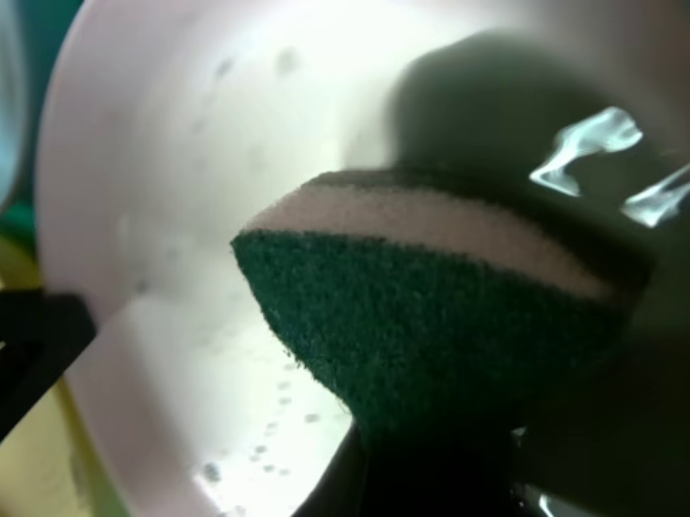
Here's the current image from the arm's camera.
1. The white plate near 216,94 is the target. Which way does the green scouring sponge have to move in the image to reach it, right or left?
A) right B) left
B)
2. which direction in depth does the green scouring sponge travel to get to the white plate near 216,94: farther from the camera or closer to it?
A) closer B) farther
B)
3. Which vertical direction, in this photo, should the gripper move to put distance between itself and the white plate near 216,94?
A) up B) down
B)
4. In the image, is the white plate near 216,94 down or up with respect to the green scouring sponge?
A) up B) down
A)
